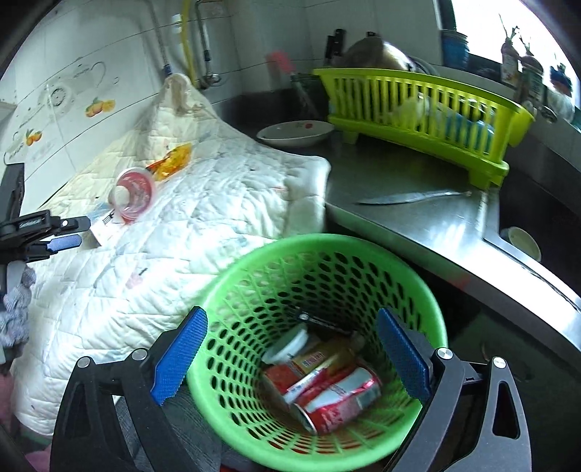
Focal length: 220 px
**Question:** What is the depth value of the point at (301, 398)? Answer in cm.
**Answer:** Around 23.6cm

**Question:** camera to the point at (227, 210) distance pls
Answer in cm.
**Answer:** Around 29.2cm

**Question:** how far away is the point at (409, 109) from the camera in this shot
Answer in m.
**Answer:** Around 0.299m

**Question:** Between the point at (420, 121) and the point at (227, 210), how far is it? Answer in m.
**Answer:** Around 0.361m

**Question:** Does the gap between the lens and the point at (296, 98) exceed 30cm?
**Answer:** Yep

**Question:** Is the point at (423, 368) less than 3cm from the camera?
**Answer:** Nope

